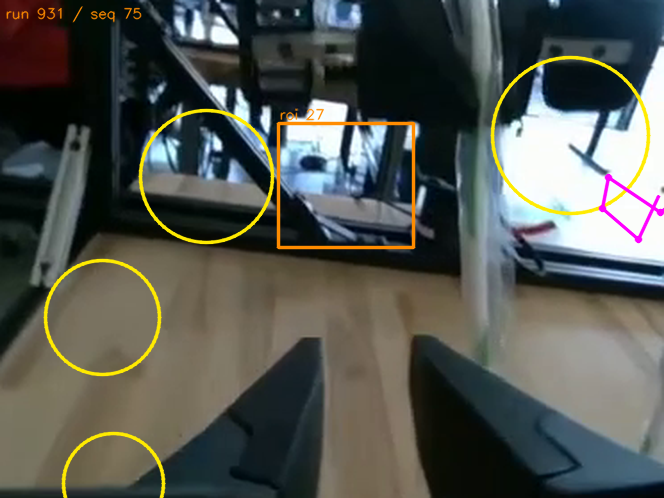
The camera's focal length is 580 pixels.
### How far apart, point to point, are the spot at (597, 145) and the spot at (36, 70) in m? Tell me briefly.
approx 3.81 m

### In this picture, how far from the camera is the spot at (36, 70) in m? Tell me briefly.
I'd estimate 1.79 m.

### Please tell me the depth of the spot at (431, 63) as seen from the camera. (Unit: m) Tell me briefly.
About 0.22 m from the camera.

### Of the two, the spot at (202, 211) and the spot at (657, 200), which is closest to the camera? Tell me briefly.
Pretty sure it's the spot at (202, 211).

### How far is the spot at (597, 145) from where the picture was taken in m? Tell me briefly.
4.31 m.

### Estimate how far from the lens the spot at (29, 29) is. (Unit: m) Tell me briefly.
Depth: 1.75 m.

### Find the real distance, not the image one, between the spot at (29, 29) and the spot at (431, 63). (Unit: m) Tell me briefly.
roughly 1.89 m

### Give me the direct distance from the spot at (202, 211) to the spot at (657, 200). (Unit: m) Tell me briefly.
It comes to 3.76 m.

